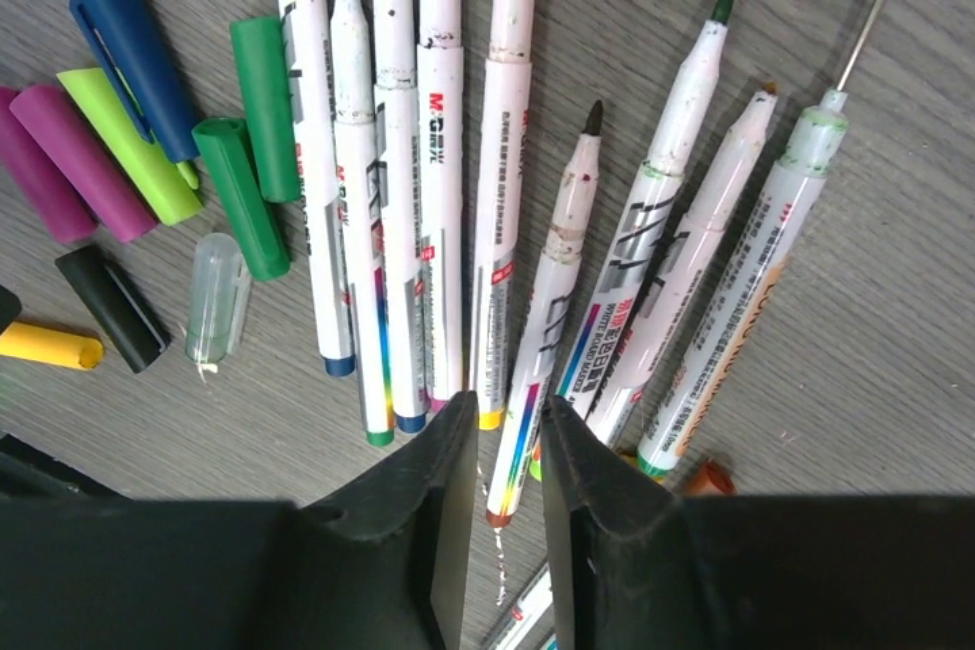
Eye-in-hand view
**Question:** from the fingertips, is the pen located at (509,44) under 20 centimeters away
**Answer:** yes

**Question:** How far is the blue cap located at (167,122) beyond where the jaws currently end, along the gripper axis, in cm? Roughly is fine.
**Answer:** 5

**Question:** Operator check: the purple cap located at (44,109) left or right of TCP?
**Answer:** left

**Question:** From where this photo was taken, how far away is the purple cap located at (44,109), in cm? Roughly is fine.
**Answer:** 15

**Question:** teleop check: sideways distance from claw to the blue cap located at (167,122), in cm? Roughly is fine. Use signs: + is right.
**Answer:** -8

